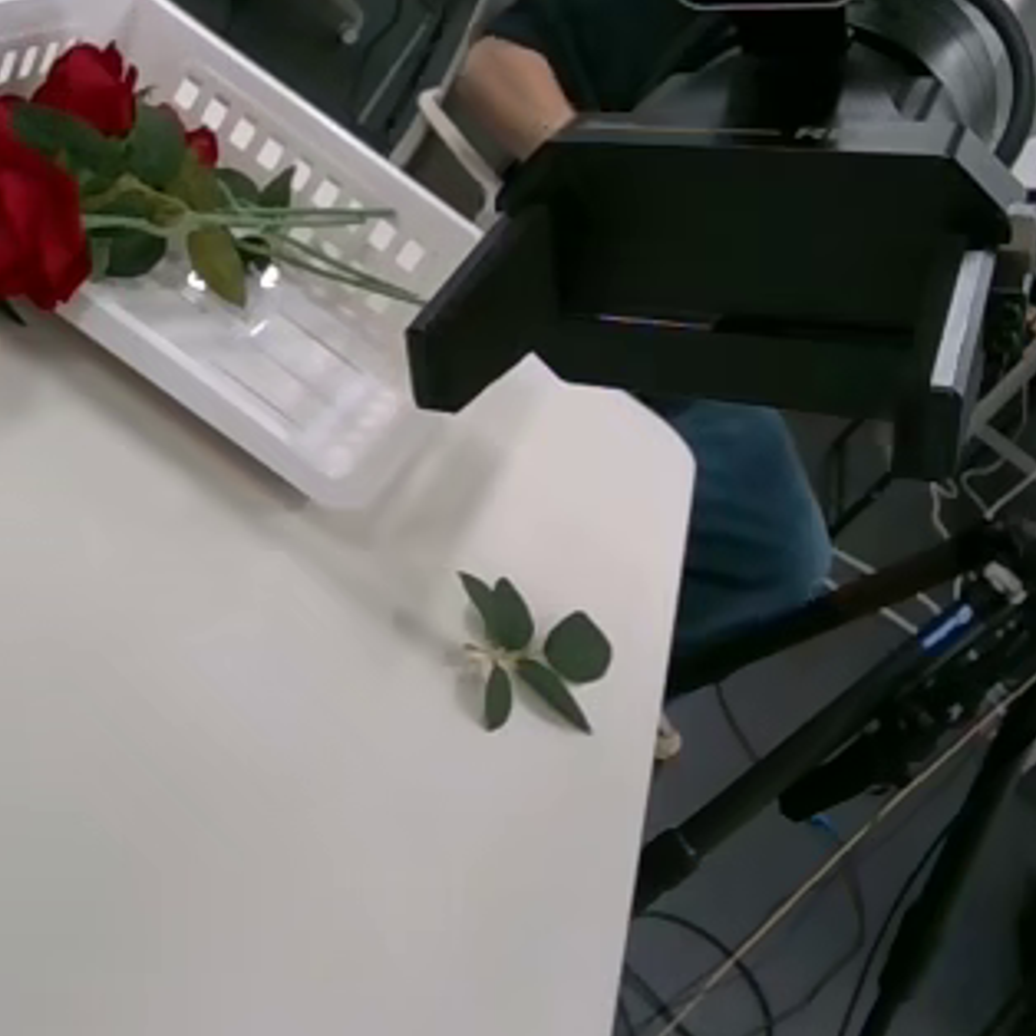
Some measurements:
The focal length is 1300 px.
> What's the red flower seen at (87,84)'s width in millimetres?
51 millimetres.
